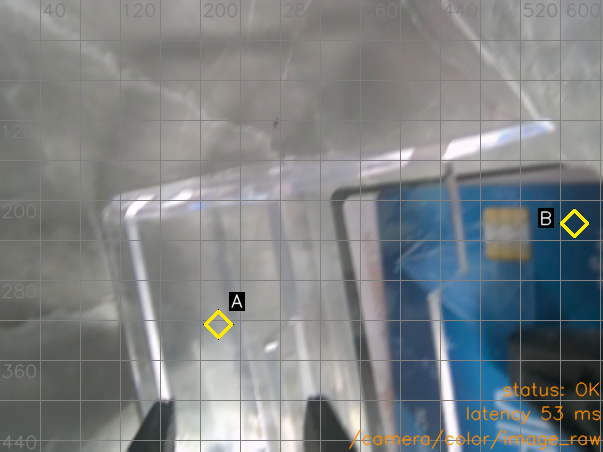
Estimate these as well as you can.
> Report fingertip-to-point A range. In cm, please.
Around 3.2 cm, I'd say.
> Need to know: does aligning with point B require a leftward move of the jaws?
no
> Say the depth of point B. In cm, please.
It's roughly 8.1 cm from the lens.
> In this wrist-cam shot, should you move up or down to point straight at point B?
Go up.
